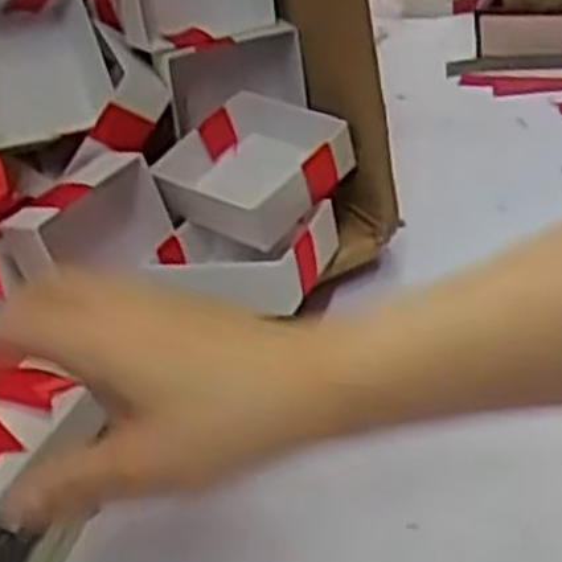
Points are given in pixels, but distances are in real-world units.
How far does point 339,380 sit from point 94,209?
246mm

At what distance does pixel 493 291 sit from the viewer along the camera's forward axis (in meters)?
0.300

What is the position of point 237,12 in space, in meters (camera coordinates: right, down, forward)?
(-0.021, -0.132, 0.533)

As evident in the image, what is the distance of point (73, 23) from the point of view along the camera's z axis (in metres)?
0.546

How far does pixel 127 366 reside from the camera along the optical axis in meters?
0.321

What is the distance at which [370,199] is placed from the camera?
1.732 ft

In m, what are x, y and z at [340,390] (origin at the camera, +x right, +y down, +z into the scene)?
(0.017, 0.032, 0.310)

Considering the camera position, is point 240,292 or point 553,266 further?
point 240,292

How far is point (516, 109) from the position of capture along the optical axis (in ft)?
2.199

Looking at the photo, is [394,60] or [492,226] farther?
[394,60]

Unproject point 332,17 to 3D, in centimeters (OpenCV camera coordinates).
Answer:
(2.4, -12.3, 50.2)

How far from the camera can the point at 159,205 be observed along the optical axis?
1.699ft

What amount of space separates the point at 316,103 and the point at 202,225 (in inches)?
3.40

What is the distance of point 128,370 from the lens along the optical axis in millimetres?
321

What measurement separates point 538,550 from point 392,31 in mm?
499

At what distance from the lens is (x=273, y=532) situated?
0.400 metres

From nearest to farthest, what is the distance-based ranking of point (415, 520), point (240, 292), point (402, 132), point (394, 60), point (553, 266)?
point (553, 266)
point (415, 520)
point (240, 292)
point (402, 132)
point (394, 60)

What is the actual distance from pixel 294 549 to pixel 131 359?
0.119m

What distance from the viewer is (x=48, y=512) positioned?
329mm

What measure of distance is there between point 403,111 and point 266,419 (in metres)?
0.407

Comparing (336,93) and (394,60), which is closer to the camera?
(336,93)

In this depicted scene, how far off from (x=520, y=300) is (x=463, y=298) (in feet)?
0.053

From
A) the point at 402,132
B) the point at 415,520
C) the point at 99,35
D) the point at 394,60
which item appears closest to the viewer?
the point at 415,520
